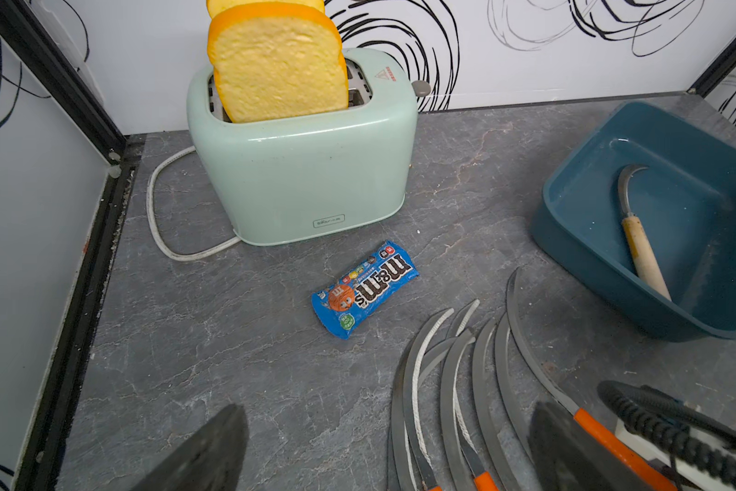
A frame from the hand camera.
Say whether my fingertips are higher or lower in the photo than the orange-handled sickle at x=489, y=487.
higher
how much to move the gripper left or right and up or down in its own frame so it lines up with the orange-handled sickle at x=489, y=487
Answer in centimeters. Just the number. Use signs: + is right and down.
+9.2, +22.4
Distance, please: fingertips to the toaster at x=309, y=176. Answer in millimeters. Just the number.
251
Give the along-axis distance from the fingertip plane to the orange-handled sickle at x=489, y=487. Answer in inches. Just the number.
3.6
